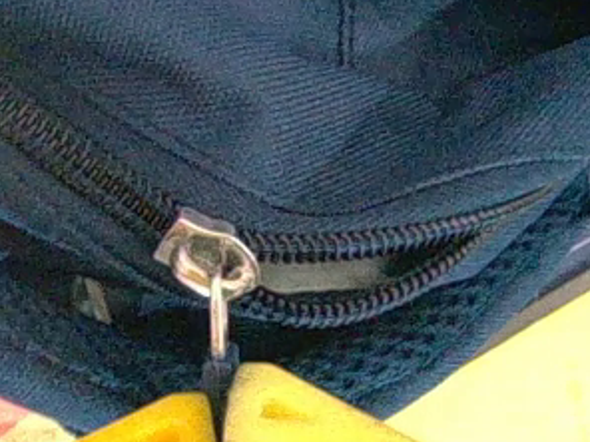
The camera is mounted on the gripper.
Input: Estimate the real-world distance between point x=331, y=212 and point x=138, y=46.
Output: roughly 3.3 cm
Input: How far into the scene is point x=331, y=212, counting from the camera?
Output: roughly 10.5 cm
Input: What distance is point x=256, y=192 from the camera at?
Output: roughly 10.1 cm
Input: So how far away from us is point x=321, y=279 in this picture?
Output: roughly 11.1 cm
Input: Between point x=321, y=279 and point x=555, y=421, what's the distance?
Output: roughly 13.8 cm
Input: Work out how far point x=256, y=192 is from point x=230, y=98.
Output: roughly 1.2 cm
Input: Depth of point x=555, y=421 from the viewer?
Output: roughly 22.4 cm
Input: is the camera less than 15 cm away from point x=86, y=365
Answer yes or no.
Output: yes
